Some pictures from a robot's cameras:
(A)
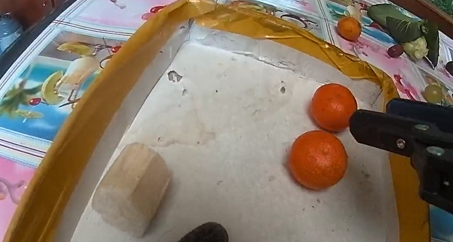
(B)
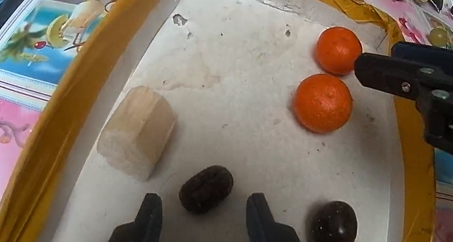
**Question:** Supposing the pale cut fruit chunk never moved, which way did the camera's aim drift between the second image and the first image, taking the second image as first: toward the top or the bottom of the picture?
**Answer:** the top

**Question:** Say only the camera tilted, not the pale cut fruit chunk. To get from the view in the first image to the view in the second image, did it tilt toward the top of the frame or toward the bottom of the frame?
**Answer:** toward the bottom of the frame

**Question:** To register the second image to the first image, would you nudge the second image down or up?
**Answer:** down

